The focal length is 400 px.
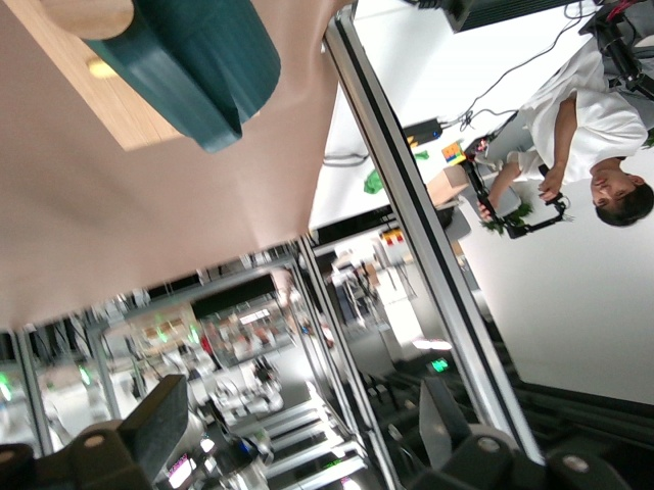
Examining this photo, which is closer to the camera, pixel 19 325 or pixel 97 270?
pixel 97 270

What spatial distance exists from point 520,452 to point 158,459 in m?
0.109

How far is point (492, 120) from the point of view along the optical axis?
4.237ft

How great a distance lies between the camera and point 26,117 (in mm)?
534

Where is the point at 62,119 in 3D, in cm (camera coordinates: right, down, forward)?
(-38.2, -18.5, 56.1)

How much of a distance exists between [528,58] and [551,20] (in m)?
0.133

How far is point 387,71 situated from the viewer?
785 millimetres

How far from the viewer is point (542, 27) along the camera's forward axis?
2.726 ft

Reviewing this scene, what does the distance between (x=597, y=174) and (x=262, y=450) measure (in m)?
1.658

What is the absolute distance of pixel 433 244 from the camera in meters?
0.502

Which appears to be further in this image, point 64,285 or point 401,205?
point 64,285

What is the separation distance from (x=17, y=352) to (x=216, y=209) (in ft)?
4.289

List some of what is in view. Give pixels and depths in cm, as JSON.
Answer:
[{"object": "cup", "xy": [194, 61], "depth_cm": 17.9}]

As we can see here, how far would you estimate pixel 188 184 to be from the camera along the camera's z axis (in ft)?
2.960

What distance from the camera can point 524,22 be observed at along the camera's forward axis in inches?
31.22

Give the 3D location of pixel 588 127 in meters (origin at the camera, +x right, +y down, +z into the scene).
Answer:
(1.023, -0.486, 1.557)

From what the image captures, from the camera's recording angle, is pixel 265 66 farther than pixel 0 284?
No

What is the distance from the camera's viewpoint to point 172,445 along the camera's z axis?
0.449ft
